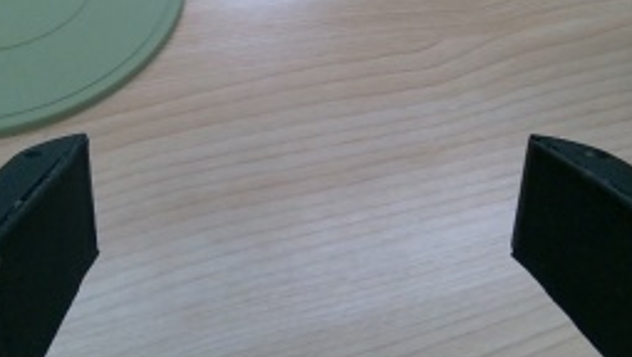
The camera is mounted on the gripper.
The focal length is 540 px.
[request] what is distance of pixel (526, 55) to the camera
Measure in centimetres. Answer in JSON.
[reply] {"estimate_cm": 23.6}
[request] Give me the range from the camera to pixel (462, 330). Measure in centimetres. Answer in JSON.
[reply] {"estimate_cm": 17.2}
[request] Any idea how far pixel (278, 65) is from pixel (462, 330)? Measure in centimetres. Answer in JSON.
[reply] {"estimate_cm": 11.7}
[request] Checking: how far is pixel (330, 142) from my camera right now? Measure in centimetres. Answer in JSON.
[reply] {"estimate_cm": 20.0}
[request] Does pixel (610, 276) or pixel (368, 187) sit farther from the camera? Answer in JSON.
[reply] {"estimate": "pixel (368, 187)"}
